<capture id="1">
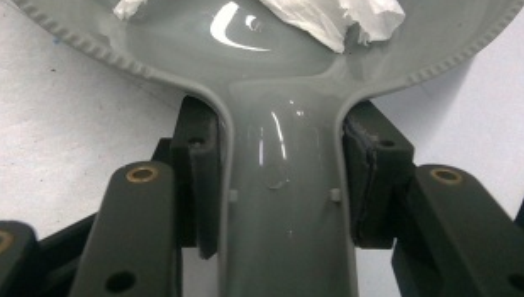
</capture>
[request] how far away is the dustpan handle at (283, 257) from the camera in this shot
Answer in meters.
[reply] Looks like 0.078m.
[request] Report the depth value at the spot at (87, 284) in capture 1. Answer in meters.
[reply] I'd estimate 0.047m.
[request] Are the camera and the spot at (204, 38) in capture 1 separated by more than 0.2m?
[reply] No
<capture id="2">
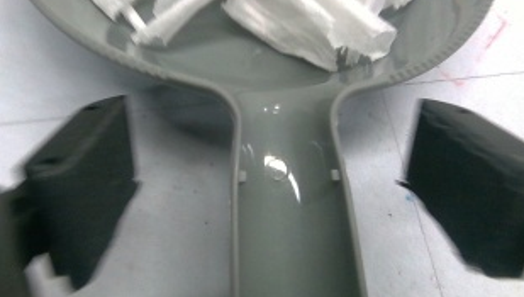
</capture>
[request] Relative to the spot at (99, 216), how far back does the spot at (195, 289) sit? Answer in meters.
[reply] by 0.034m
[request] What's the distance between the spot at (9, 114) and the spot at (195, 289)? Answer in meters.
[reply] Around 0.081m, point to point.
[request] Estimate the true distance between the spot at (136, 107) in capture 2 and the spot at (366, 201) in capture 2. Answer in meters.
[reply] Best guess: 0.084m.
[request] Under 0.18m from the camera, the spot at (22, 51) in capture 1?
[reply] Yes
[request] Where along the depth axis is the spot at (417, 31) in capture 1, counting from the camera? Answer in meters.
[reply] Close to 0.104m.
